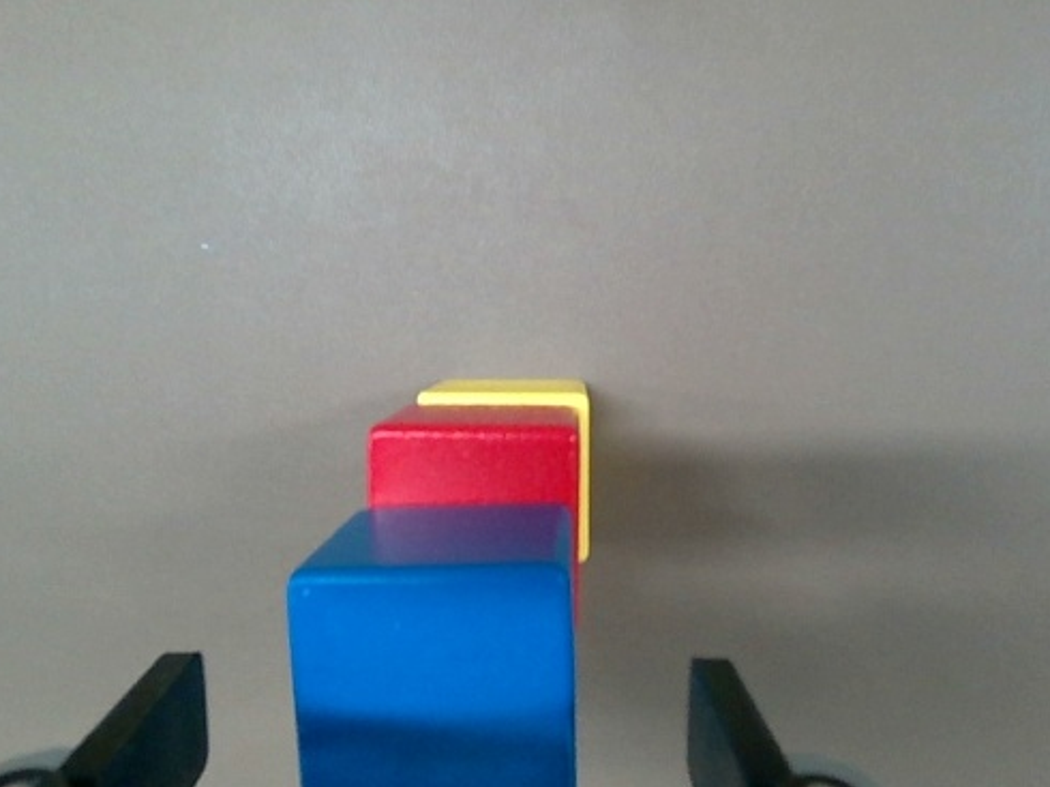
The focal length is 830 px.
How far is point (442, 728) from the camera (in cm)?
14.0
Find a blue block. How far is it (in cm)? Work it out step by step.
Location: (427, 612)
Edges: (293, 674), (572, 669)
Apparent size = sqrt((572 - 293)^2 + (674 - 669)^2) = 279 px
Actual size: about 4.7 cm
Distance = focal length * actual size / apparent size = 830 * 4.7 / 279 = 14.0 cm
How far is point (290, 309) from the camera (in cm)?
29.0
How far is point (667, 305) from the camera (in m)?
0.281
